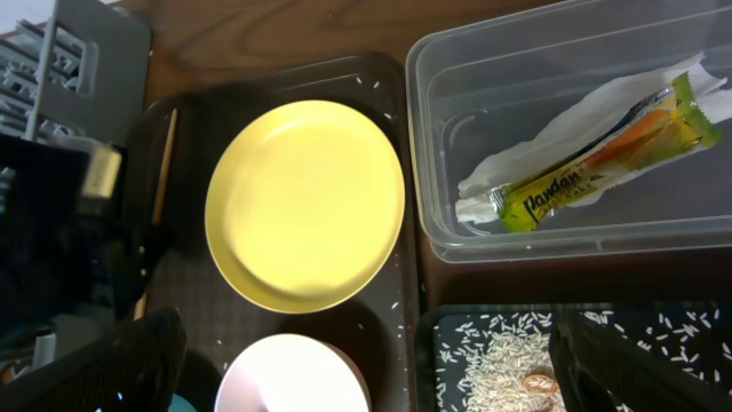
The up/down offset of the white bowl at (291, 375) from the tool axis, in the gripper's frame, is 18.6 cm down.
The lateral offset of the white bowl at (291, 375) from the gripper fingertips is 6.0 cm left.
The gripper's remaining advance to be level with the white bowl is 14.8 cm.
